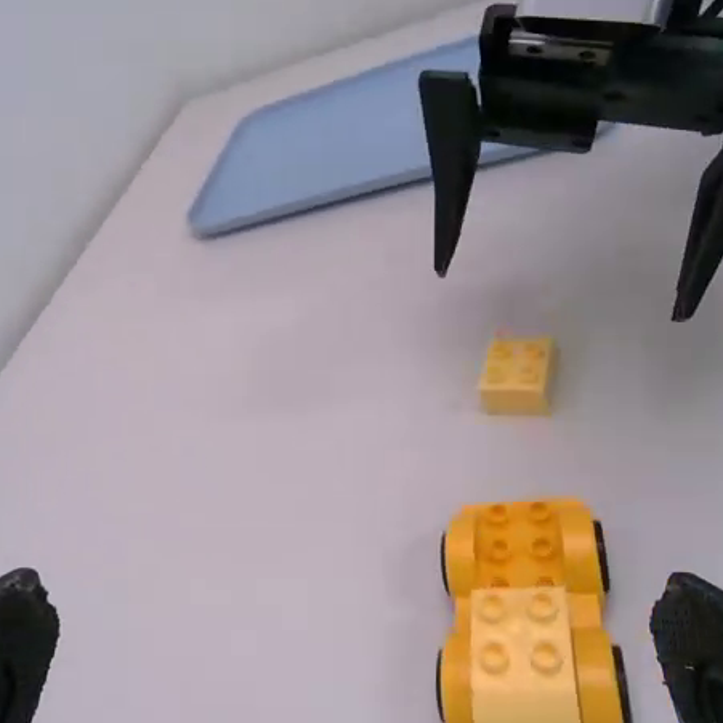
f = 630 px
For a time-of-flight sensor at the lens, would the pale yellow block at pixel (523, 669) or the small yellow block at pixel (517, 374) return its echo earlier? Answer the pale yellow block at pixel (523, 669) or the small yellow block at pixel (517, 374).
the pale yellow block
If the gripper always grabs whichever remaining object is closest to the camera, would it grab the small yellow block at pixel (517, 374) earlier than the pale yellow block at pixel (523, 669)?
no
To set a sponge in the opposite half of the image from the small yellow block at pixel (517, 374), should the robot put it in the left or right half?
left
